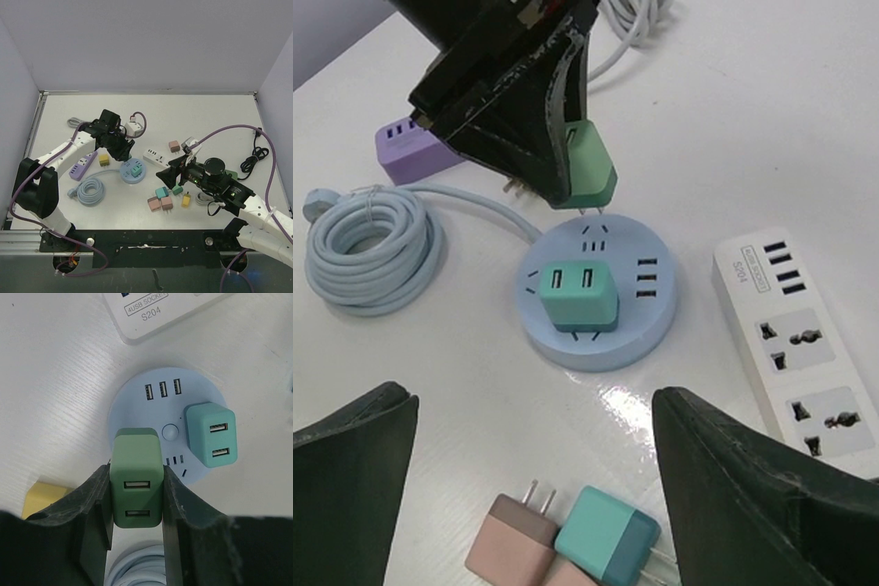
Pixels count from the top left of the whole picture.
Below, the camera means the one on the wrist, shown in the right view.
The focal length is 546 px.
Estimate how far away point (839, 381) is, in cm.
28.5
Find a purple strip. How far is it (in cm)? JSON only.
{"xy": [408, 145], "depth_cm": 46.7}
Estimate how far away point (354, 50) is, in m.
0.619
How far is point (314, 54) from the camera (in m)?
0.651
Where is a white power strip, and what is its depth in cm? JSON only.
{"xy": [800, 355], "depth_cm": 29.7}
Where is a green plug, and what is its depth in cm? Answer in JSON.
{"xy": [587, 165], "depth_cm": 29.4}
